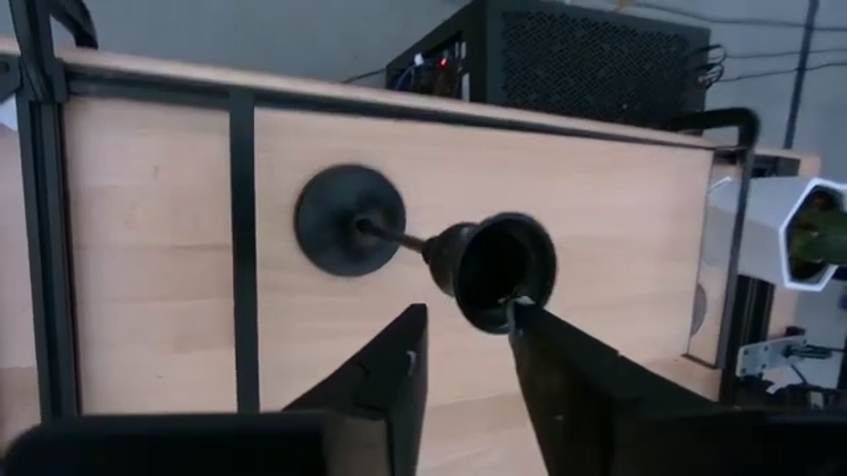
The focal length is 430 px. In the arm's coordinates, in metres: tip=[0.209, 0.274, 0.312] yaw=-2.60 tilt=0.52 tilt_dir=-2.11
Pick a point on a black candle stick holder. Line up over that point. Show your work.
Black candle stick holder: pixel (490, 258)
Where the gripper would land: (466, 316)
Gap right in the picture ≈ 0.012 m
Gap up in the picture ≈ 0.013 m
Picture right, in the arm's axes = (cos(yaw), sin(yaw)) = (cos(-2.60), sin(-2.60)) = (-0.857, -0.516)
Picture up, in the arm's axes = (-sin(yaw), cos(yaw)) = (0.516, -0.857)
Move = gap right × picture right + gap up × picture up = 0.012 × (-0.857, -0.516) + 0.013 × (0.516, -0.857) = (-0.004, -0.017) m
Target = tip + move = (0.209, 0.274) + (-0.004, -0.017) = (0.205, 0.257) m
Length of the move = √((-0.004)² + (-0.017)²) = 0.017 m
Lined up already (within 0.02 m)? 0.017 < 0.02, so yes
